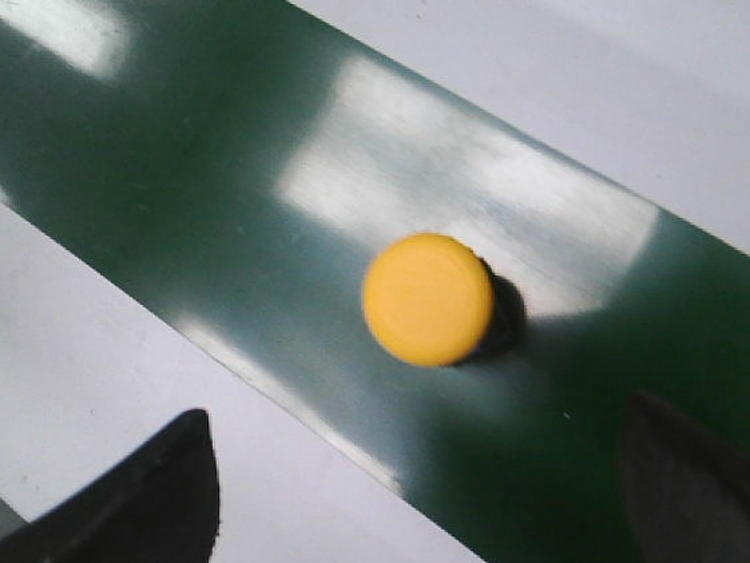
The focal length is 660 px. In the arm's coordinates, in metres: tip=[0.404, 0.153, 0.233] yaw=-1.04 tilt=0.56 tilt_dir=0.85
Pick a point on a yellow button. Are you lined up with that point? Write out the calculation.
Yellow button: pixel (425, 288)
Where the gripper would land: (497, 416)
Gap right in the picture ≈ -0.007 m
Gap up in the picture ≈ 0.037 m
Picture right, in the arm's axes = (cos(yaw), sin(yaw)) = (cos(-1.04), sin(-1.04)) = (0.506, -0.862)
Picture up, in the arm's axes = (-sin(yaw), cos(yaw)) = (0.862, 0.506)
Move = gap right · picture right + gap up · picture up = -0.007 · (0.506, -0.862) + 0.037 · (0.862, 0.506) = (0.028, 0.025) m
Goal = tip + move = (0.404, 0.153) + (0.028, 0.025) = (0.432, 0.178) m
Length of the move = √(0.028² + 0.025²) = 0.038 m
Lined up (within 0.02 m)? 0.038 ≥ 0.02, so no
